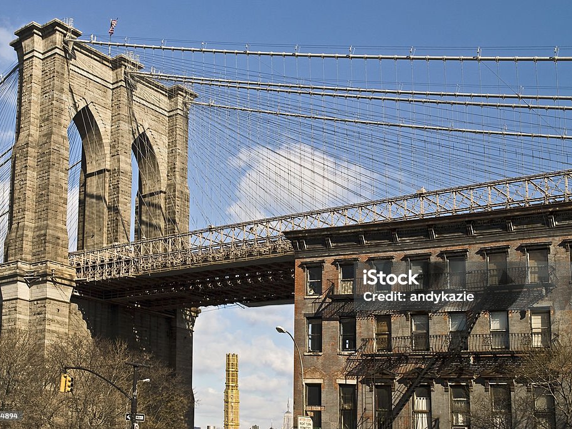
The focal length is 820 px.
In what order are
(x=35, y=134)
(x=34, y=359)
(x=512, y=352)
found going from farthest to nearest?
(x=35, y=134)
(x=34, y=359)
(x=512, y=352)

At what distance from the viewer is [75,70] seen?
244 ft

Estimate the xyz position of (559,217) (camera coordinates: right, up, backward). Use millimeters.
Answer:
(15115, -156, -45184)

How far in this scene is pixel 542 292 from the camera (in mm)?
44847

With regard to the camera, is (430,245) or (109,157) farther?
(109,157)

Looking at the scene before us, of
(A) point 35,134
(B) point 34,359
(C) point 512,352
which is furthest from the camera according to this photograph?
(A) point 35,134

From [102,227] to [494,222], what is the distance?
1556 inches

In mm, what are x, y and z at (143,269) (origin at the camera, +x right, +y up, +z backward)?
(-11471, -4454, -65951)

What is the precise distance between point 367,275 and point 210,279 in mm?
20755

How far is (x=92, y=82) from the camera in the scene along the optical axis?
76.8m

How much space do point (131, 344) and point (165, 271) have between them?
12.1 metres

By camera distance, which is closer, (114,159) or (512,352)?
(512,352)

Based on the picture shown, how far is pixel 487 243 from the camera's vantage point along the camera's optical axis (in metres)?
46.9

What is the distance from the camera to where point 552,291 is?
44625 mm

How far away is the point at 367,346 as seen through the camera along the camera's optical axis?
48.3m

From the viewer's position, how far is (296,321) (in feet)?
167

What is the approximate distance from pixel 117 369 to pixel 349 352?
64.0 ft

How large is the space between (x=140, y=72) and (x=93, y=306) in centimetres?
2319

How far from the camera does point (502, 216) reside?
4626cm

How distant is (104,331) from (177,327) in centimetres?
987

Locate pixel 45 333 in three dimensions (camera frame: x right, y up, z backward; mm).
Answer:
(-18718, -9215, -63779)

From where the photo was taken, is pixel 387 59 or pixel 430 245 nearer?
pixel 430 245

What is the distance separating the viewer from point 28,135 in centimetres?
6902
